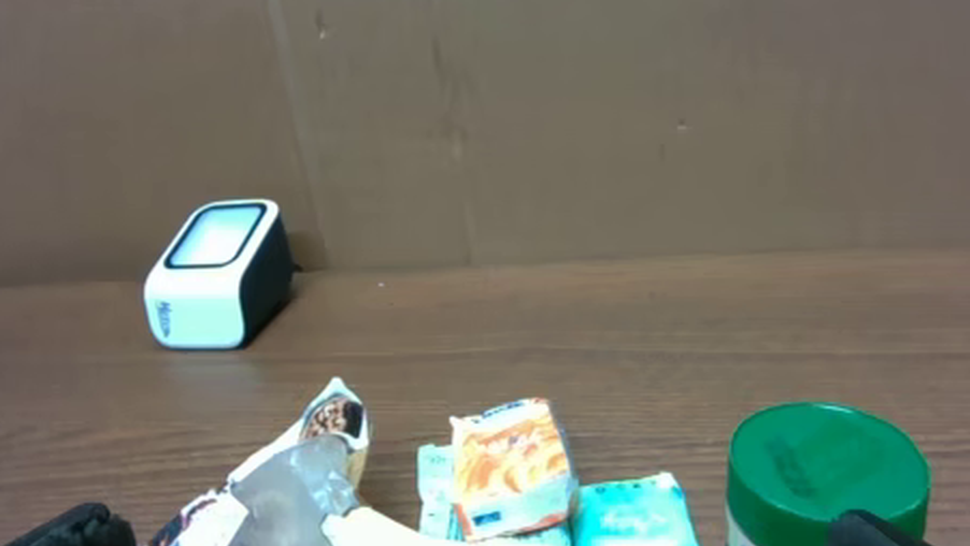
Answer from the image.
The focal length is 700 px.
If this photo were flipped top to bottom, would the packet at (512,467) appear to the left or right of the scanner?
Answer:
right
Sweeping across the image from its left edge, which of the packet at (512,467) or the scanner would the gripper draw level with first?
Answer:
the scanner
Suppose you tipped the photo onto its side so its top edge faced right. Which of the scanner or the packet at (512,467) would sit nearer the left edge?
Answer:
the packet
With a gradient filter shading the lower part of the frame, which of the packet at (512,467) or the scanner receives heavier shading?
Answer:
the packet
